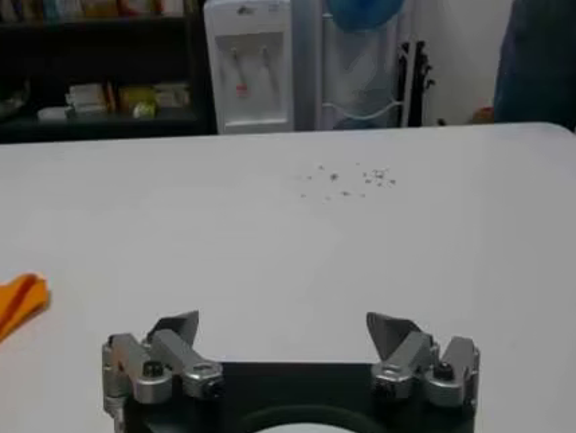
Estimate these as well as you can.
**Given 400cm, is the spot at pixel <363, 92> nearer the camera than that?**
yes

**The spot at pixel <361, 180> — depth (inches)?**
It's roughly 21.1in from the lens.

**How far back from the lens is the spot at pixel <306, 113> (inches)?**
Looks like 79.1in.

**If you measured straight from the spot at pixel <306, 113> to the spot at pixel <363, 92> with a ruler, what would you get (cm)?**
Roughly 26.8cm in a straight line.

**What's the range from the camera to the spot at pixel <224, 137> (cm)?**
It's about 67.1cm away.

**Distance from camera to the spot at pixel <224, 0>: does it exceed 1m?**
yes

